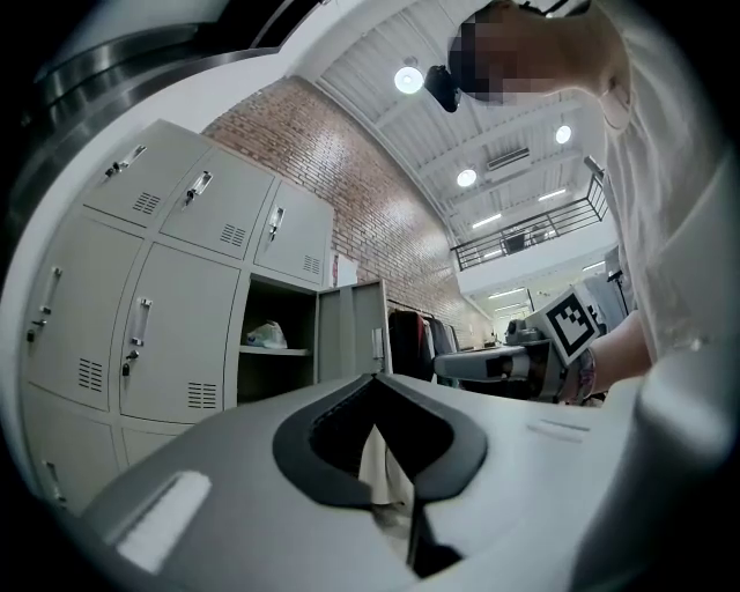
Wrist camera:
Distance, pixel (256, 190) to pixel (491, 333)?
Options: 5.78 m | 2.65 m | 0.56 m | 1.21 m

5.78 m

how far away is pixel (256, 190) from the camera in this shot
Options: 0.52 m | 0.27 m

0.52 m

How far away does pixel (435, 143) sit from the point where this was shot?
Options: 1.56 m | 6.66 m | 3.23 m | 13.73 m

3.23 m

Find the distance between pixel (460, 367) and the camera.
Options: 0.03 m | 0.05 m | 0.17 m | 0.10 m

0.17 m

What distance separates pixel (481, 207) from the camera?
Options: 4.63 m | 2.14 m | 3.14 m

4.63 m

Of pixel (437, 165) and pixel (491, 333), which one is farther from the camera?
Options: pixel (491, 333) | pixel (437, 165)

pixel (491, 333)

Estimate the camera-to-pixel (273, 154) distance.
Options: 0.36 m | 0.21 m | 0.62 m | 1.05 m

1.05 m

